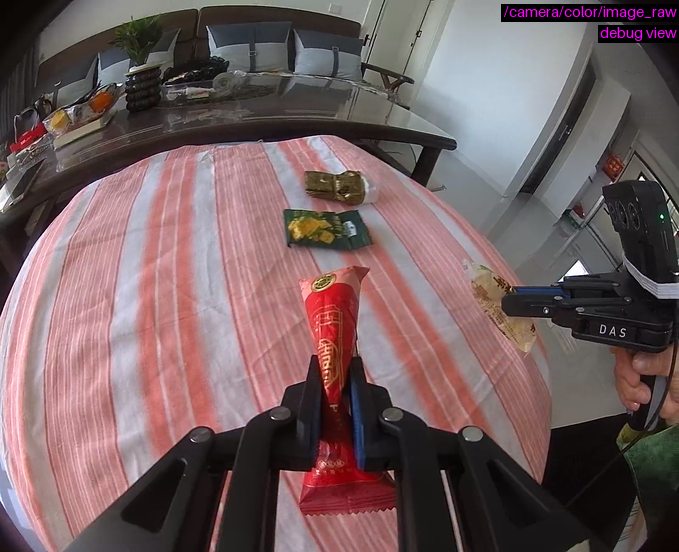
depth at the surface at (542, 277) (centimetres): 127.1
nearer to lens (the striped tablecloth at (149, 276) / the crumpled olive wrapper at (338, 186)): striped tablecloth
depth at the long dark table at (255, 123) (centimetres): 38.0
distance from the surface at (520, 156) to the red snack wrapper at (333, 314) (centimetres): 245.6
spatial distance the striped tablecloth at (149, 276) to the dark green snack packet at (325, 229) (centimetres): 17.5
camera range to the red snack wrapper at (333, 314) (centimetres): 10.3
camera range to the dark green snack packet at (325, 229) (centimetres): 25.2
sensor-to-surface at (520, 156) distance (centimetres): 157.2
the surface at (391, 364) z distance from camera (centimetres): 19.6
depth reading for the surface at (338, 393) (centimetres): 8.6
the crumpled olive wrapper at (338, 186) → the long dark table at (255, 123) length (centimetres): 24.1
